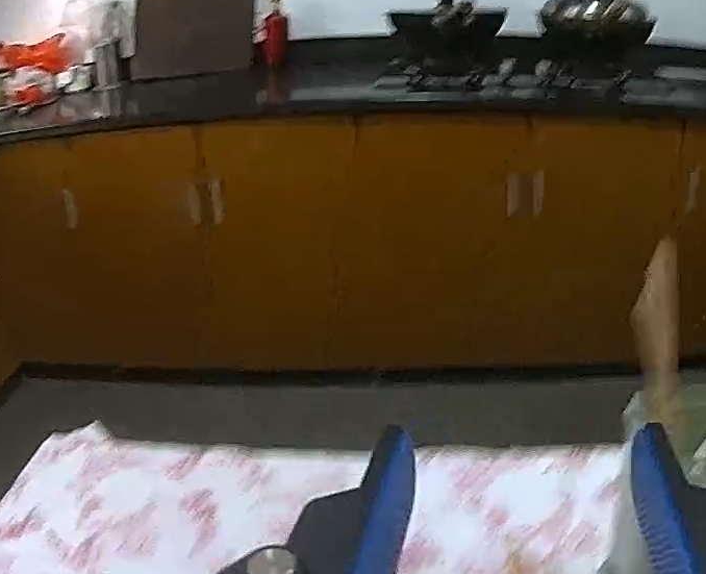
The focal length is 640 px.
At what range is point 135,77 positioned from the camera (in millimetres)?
1916

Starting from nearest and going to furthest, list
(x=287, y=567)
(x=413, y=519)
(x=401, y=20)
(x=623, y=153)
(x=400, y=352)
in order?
(x=287, y=567) → (x=413, y=519) → (x=623, y=153) → (x=401, y=20) → (x=400, y=352)

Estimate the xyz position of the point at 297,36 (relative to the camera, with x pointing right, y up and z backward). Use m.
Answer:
(-0.203, 0.763, -1.885)

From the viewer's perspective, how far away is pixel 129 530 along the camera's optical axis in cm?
45.7

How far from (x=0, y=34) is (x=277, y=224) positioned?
1470 mm

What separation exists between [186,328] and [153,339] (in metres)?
0.119

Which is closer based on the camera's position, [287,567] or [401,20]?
[287,567]

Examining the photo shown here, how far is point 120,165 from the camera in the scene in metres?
1.521

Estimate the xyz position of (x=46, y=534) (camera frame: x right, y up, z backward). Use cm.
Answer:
(-26.1, -19.2, -45.1)

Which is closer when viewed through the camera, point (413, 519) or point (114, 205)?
point (413, 519)

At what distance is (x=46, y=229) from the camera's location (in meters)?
1.626

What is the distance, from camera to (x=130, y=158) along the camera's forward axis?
59.49 inches

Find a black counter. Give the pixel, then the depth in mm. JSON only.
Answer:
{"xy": [320, 98], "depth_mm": 1426}

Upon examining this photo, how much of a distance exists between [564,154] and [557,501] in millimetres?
1091

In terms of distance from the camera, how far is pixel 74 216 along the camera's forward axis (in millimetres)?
1598

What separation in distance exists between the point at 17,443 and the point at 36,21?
1.394 meters

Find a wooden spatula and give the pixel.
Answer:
(658, 327)

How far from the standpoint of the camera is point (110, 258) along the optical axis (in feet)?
5.376

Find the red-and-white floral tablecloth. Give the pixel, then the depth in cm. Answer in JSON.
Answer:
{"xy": [132, 546], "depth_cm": 44.2}

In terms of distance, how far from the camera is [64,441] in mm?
562
